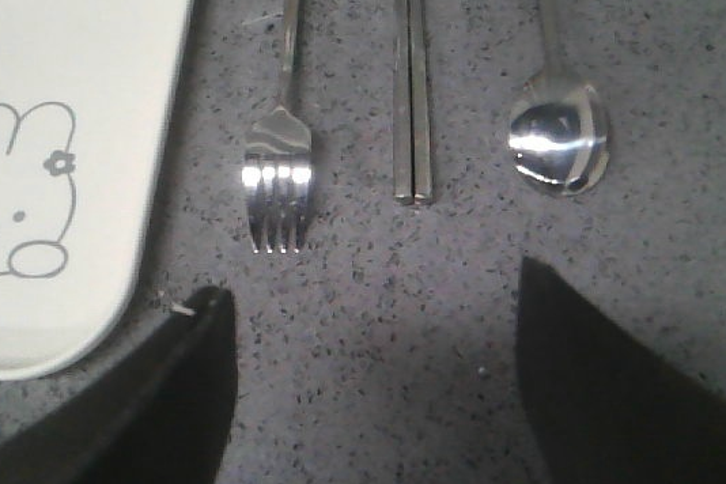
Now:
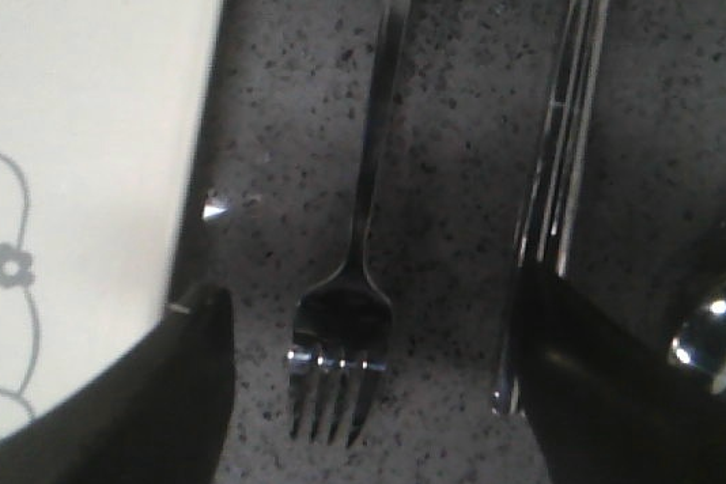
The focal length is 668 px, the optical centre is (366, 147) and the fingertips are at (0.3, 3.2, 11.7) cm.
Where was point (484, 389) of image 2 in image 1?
[391, 197]
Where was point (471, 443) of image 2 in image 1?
[390, 236]
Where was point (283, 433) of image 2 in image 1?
[248, 248]
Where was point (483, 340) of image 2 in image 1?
[384, 167]
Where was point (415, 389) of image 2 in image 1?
[342, 205]
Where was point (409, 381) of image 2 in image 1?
[337, 201]
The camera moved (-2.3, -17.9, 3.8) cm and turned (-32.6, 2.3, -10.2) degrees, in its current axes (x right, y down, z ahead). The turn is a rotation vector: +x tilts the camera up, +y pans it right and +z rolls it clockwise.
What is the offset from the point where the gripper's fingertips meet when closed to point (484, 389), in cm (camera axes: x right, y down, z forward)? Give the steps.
In image 1: (391, 197)
Lens distortion: small
Corrected for the turn = (391, 197) rotated by (32.6, -2.3, 10.2) degrees = (392, -209)
Shift in y = -209 - 389 = -598 px
Pixels from centre = -209 - 147 = -356 px
Depth = (focal length · move down - pixels from centre · move ahead) / shift = (668 · (-17.9) - (-356) · 3.8) / (-598) = (-11957.2 - (-1352.8)) / (-598) = -10604.4 / (-598) = 17.7 cm
Right of the camera = (x - centre x) · depth / focal length = (484 - 366) · 17.7 / 668 = 3.1 cm
Down from the camera = (y - centre y) · depth / focal length = (389 - 147) · 17.7 / 668 = 6.4 cm
From the fingertips = (right, down, depth) - fingertips = (3.1, 6.4, 17.7) - (0.3, 3.2, 11.7) = (2.8, 3.2, 6.0) cm
Between the fingers? no
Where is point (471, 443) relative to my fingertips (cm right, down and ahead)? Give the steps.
In image 1: (390, 236)
Lens distortion: small
Corrected for the turn = (390, 236) rotated by (32.6, -2.3, 10.2) degrees = (383, -162)
Shift in y = -162 - 443 = -605 px
Pixels from centre = -162 - 147 = -309 px
Depth = (focal length · move down - pixels from centre · move ahead) / shift = (668 · (-17.9) - (-309) · 3.8) / (-605) = (-11957.2 - (-1174.2)) / (-605) = -10783 / (-605) = 17.8 cm
Right of the camera = (x - centre x) · depth / focal length = (471 - 366) · 17.8 / 668 = 2.8 cm
Down from the camera = (y - centre y) · depth / focal length = (443 - 147) · 17.8 / 668 = 7.9 cm
From the fingertips = (right, down, depth) - fingertips = (2.8, 7.9, 17.8) - (0.3, 3.2, 11.7) = (2.5, 4.7, 6.1) cm
Between the fingers? no
